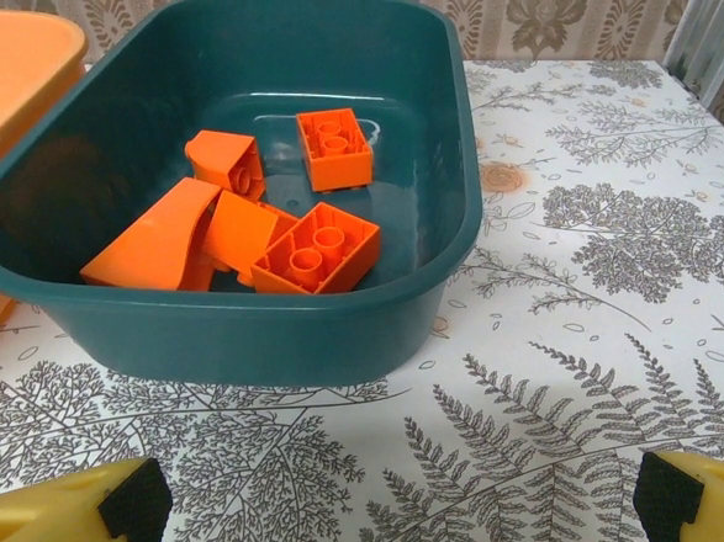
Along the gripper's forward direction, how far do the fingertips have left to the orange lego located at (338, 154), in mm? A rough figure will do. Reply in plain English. That'd be 186 mm.
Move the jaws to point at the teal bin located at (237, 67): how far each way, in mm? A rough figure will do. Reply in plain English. Correction is 99 mm left and 75 mm up.
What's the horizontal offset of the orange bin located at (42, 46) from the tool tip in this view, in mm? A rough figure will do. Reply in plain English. Close to 183 mm left.
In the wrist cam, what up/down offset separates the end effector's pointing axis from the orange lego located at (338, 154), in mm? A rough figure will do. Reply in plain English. That's 33 mm up, gripper frame.
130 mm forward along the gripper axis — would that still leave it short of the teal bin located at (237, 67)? Yep.
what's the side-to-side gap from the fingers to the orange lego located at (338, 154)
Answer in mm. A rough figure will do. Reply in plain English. 31 mm left, more or less.
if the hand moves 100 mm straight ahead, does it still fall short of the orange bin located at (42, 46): Yep.
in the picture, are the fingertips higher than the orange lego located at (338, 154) Nope.
